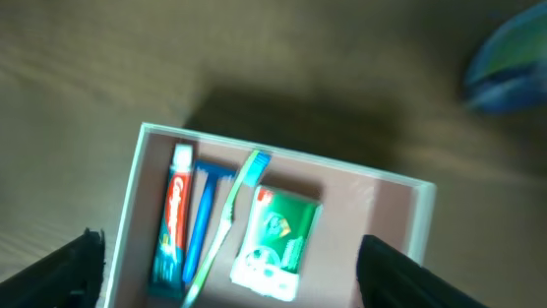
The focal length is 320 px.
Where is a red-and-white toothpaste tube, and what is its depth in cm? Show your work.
Location: (165, 282)
Endpoints: (166, 295), (176, 145)
Size in the image = sqrt((176 - 166)^2 + (295 - 145)^2) = 150 px
True size: about 14.3 cm
Depth = focal length * true size / size in the image = 320 * 14.3 / 150 = 30.5 cm
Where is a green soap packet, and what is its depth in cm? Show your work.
Location: (283, 213)
Endpoints: (260, 294), (290, 193)
Size in the image = sqrt((290 - 260)^2 + (294 - 193)^2) = 105 px
True size: about 9.0 cm
Depth = focal length * true size / size in the image = 320 * 9.0 / 105 = 27.4 cm
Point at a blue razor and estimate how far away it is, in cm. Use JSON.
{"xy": [217, 173], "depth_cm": 29.3}
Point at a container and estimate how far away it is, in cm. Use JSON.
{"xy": [377, 202], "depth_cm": 28.0}
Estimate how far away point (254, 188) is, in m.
0.295
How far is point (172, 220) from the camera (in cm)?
28.9
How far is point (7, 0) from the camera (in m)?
0.341
